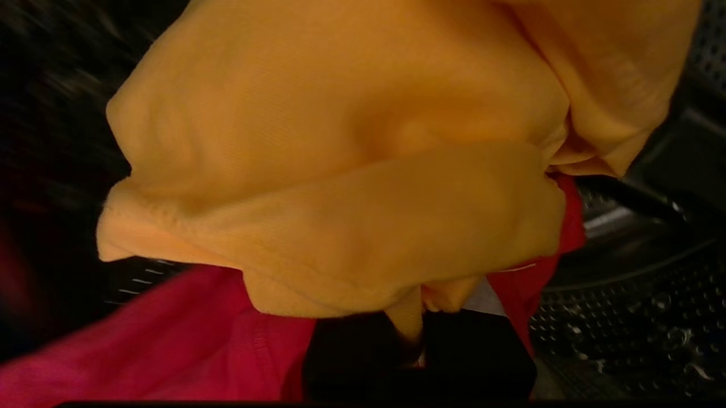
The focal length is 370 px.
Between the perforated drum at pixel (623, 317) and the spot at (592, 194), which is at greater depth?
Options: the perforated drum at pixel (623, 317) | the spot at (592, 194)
the spot at (592, 194)
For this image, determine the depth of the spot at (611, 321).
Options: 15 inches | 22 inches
15 inches
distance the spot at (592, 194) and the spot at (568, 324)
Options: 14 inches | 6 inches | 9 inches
6 inches
